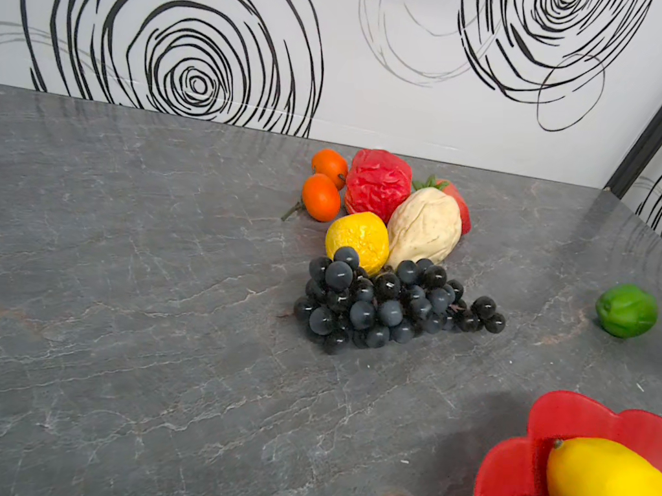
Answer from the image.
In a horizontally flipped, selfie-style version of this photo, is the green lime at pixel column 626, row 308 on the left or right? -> left
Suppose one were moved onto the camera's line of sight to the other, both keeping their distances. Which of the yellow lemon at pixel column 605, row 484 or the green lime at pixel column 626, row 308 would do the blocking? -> the yellow lemon
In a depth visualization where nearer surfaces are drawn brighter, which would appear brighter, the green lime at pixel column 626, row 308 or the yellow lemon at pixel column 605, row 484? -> the yellow lemon
